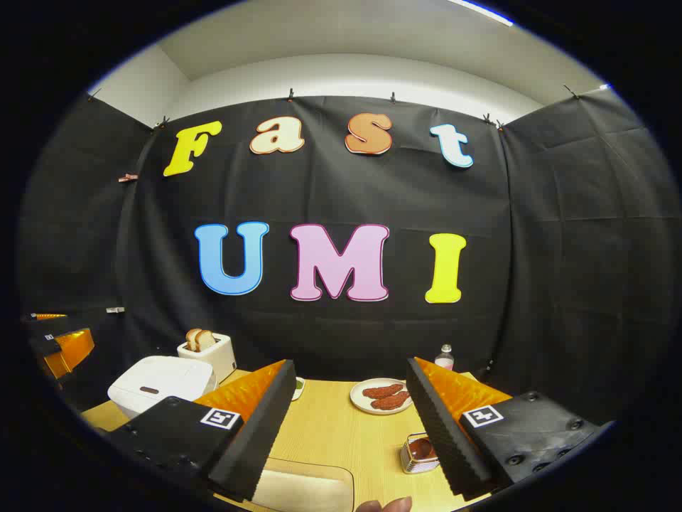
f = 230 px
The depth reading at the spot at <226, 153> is 80.2 cm.
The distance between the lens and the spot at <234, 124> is 81.2 cm.
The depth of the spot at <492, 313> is 84.8 cm.
